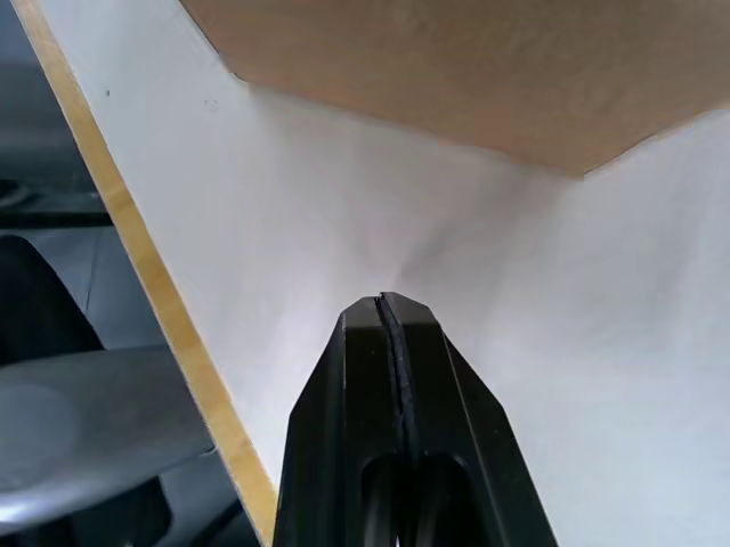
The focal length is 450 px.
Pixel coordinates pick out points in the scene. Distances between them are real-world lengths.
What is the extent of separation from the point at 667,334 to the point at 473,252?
0.153 ft

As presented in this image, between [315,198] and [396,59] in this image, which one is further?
[315,198]

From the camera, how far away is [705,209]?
0.327 feet

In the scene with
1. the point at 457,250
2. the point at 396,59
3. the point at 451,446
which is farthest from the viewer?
the point at 457,250

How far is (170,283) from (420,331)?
0.086m

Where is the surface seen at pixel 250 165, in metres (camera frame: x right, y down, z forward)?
(-0.031, -0.031, 0.130)

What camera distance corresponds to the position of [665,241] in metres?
0.101

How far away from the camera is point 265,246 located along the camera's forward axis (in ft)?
0.410

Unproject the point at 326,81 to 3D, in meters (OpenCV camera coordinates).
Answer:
(-0.008, -0.045, 0.106)

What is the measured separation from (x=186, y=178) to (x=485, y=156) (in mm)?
86

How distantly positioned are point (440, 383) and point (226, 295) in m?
0.079

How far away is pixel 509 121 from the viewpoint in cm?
8.9

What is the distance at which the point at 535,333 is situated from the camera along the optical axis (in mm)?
103

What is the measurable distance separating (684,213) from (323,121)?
9.2 cm

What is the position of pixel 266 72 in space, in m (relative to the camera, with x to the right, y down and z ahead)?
(-0.024, -0.053, 0.118)

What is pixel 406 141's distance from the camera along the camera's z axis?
0.388 feet

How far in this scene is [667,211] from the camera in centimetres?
10.1

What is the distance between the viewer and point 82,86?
0.489 ft

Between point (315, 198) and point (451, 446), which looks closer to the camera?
point (451, 446)

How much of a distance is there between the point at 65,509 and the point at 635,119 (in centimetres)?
33.3

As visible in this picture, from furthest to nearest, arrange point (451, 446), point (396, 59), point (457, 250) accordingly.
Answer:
1. point (457, 250)
2. point (396, 59)
3. point (451, 446)

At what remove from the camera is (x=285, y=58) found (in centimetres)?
10.3

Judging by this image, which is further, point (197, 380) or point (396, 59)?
point (197, 380)
